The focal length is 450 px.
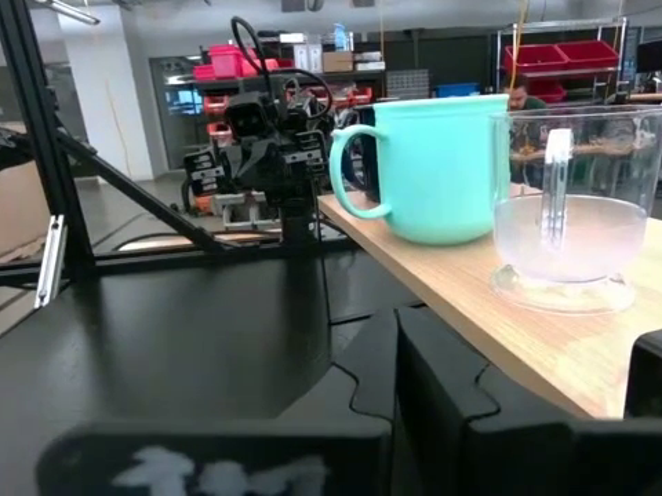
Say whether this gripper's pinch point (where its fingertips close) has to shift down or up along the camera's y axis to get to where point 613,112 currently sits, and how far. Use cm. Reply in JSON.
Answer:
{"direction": "up", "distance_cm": 6.8}

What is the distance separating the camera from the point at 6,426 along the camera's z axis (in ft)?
1.321

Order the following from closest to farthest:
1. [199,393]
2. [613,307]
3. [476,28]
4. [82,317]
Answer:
[613,307], [199,393], [82,317], [476,28]

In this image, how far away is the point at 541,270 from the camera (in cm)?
18.3

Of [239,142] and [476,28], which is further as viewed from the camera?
[476,28]

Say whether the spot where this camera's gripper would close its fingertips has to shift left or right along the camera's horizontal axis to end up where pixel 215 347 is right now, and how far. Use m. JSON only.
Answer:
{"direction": "left", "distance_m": 0.143}

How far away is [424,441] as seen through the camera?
7.7 cm

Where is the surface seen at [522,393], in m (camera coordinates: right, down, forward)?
(0.028, 0.021, 0.063)

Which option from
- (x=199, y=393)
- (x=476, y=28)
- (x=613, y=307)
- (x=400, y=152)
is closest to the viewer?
(x=613, y=307)

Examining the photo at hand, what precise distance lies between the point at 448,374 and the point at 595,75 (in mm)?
3310

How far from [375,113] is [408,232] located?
78 millimetres

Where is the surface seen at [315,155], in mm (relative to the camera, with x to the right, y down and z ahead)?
(-20, -119, 573)

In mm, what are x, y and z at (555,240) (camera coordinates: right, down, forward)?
(90, -3, 174)

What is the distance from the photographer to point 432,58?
2988 millimetres

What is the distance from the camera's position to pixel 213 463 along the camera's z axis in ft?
0.118

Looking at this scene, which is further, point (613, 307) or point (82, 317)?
point (82, 317)

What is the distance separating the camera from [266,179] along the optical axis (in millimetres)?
566

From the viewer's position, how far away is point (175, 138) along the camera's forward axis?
4272mm

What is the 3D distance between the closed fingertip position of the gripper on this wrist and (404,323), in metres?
0.015

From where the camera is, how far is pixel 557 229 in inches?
6.77

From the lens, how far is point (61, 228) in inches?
26.52

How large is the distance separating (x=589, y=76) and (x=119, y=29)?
379.8 cm

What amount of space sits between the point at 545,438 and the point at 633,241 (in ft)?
0.572

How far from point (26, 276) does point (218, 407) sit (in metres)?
0.520

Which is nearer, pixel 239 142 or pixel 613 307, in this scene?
pixel 613 307

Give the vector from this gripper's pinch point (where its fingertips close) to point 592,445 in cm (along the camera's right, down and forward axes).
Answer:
(0.5, -0.3, -7.5)
